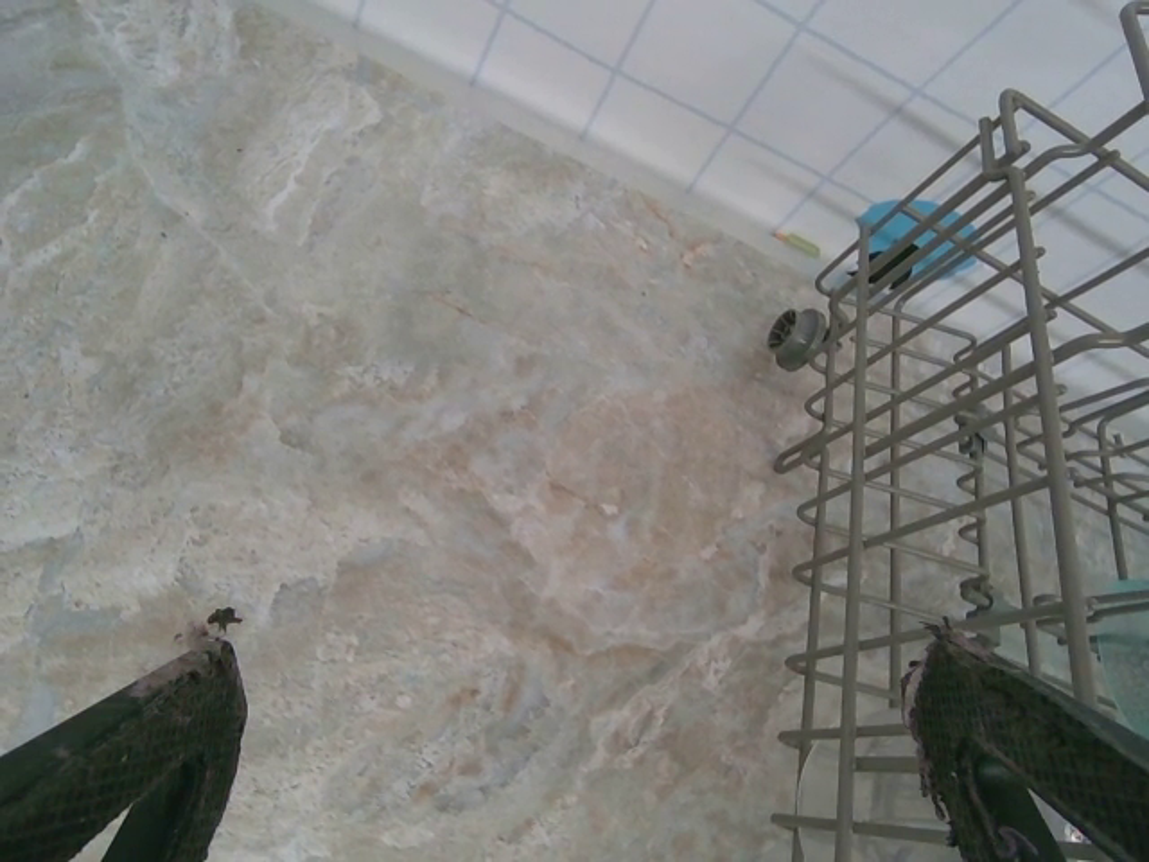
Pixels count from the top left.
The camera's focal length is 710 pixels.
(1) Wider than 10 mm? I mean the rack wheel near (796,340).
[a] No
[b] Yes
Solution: [b]
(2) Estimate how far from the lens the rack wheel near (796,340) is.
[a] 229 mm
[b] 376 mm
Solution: [b]
